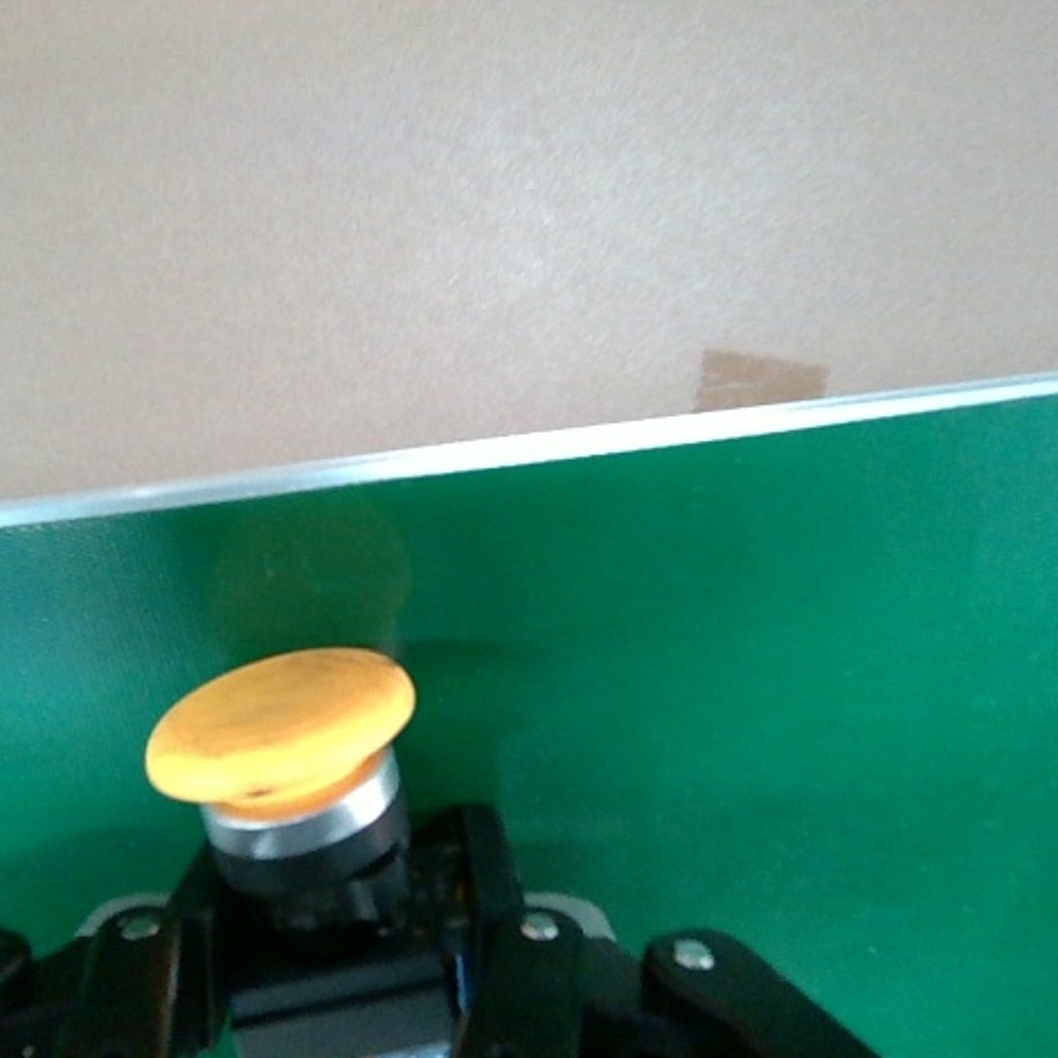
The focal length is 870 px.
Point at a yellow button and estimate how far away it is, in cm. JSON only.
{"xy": [278, 737], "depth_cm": 12.0}
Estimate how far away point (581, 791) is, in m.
0.144
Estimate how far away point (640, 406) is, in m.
0.204
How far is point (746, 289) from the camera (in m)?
0.199
